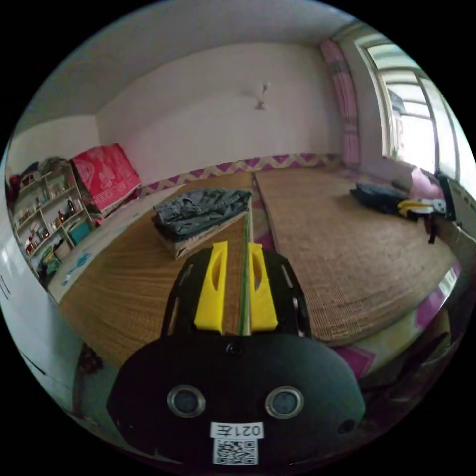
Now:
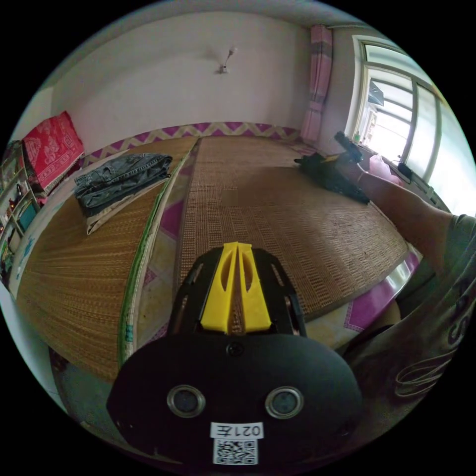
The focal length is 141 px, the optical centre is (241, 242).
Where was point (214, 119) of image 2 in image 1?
[262, 154]
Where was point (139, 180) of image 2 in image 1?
[224, 213]
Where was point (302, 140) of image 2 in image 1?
[345, 164]
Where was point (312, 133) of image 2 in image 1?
[353, 156]
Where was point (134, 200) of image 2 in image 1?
[220, 231]
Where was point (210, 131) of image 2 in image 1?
[260, 166]
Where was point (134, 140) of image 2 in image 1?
[190, 176]
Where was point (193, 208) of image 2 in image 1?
[283, 239]
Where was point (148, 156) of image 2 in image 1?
[229, 191]
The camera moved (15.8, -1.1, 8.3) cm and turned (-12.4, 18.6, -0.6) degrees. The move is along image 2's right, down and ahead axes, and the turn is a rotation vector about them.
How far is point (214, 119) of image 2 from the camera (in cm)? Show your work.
Match in image 1: (262, 154)
Lens distortion: too large to triangulate
Estimated depth ≈ 165.3 cm
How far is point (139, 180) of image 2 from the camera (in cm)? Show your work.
Match in image 1: (224, 213)
Lens distortion: too large to triangulate
Estimated depth ≈ 47.5 cm
